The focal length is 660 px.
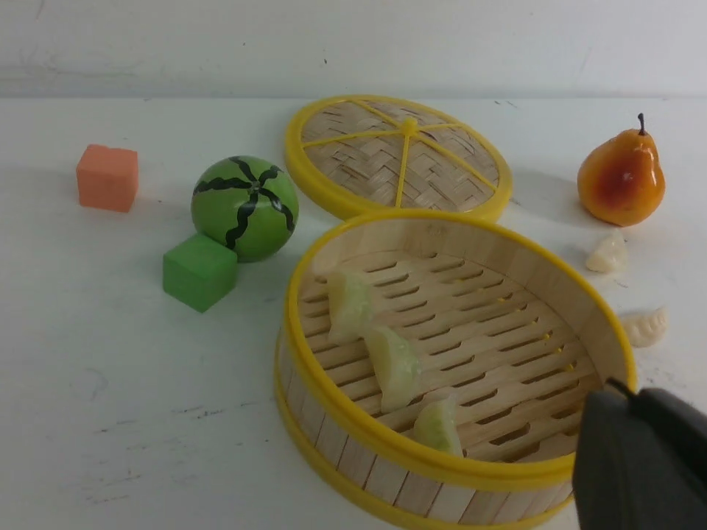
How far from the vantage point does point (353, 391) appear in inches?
15.16

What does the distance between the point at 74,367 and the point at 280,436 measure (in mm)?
130

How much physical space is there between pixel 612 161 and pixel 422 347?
29.6cm

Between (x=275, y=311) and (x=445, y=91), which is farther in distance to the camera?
(x=445, y=91)

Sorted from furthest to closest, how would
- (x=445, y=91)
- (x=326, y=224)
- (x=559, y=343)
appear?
(x=445, y=91)
(x=326, y=224)
(x=559, y=343)

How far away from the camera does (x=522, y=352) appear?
17.19 inches

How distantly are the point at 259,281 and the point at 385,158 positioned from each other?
18.5cm

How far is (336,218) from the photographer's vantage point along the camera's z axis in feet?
1.85

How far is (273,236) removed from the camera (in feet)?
1.54

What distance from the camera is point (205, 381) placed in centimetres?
41.1

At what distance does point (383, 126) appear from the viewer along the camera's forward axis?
0.64 m

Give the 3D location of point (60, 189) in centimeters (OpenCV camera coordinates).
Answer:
(-22.7, -5.8, 52.2)

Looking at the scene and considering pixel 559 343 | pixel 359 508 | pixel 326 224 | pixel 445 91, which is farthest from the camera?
pixel 445 91

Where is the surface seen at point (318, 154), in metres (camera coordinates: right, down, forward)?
(-0.031, -0.098, 0.593)

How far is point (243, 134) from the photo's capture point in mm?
637

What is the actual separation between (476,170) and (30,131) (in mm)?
390

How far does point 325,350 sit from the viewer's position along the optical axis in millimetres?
411

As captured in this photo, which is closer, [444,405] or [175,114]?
[444,405]

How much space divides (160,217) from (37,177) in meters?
0.10

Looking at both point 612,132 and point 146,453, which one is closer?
point 146,453

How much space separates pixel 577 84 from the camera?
2.782ft

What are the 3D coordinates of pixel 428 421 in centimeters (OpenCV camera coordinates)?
(4.1, 8.6, 36.4)

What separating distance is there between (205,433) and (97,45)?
1.336ft
